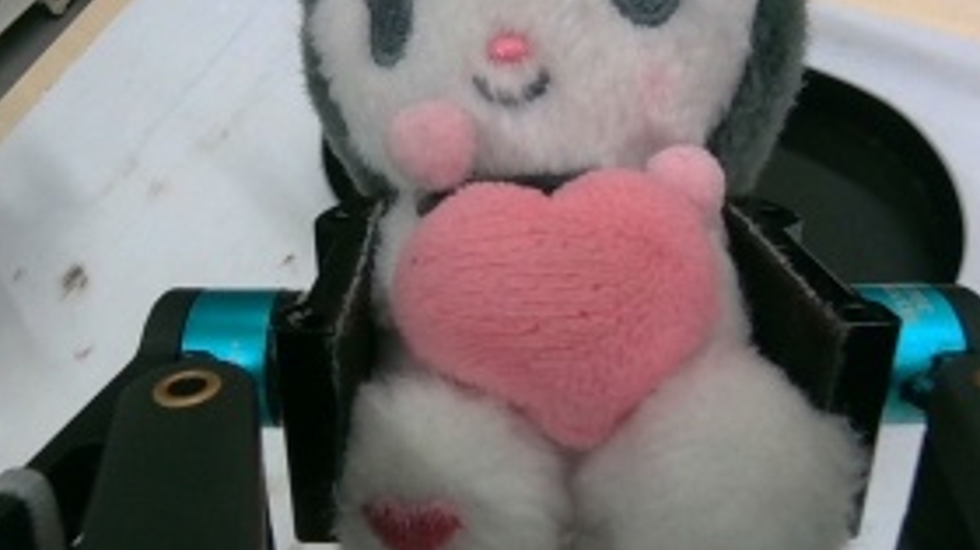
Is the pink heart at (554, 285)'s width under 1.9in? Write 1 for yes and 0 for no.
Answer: 1
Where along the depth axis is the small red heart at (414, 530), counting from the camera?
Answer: 2.9in
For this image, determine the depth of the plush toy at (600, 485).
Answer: 2.8in
